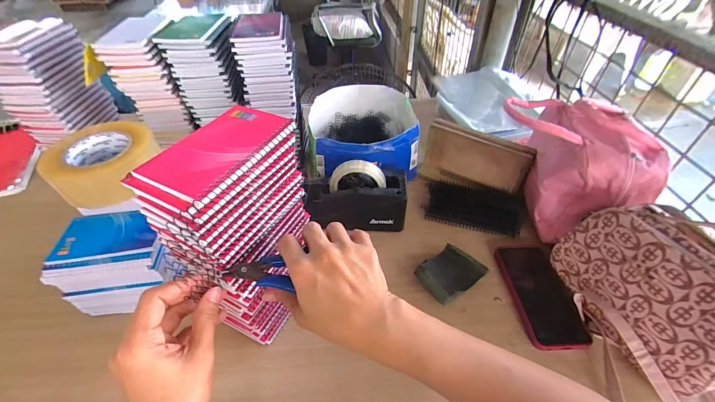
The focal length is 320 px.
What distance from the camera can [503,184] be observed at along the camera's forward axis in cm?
62.4

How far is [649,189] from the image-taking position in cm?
43.5

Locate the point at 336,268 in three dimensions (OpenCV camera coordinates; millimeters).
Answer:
(-17, 55, 259)

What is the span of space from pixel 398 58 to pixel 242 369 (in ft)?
6.994

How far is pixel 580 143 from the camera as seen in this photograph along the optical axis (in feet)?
1.505

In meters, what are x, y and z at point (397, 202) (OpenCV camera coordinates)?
(0.067, 0.002, 0.535)

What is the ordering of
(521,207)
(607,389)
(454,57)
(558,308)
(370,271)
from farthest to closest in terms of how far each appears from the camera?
(454,57) → (521,207) → (558,308) → (607,389) → (370,271)

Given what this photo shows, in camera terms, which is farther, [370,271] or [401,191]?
[401,191]

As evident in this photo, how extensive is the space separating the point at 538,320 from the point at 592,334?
14.6 centimetres

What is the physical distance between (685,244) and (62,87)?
987 mm

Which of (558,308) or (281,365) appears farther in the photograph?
(558,308)

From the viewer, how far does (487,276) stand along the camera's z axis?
0.505m

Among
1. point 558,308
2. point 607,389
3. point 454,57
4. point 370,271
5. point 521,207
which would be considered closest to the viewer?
point 370,271

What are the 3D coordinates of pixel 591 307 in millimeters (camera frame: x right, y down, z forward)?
(331, 151, 452)

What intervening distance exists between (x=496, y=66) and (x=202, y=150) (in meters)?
0.900

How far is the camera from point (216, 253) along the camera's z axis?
279 millimetres

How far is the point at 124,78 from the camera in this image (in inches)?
21.94

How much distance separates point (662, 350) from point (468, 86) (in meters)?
0.784

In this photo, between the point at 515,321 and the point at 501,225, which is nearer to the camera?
the point at 515,321

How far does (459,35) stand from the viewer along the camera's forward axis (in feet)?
5.736

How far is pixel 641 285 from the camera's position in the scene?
1.274ft

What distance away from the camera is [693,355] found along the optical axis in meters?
0.349

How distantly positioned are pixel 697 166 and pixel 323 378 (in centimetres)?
63.4
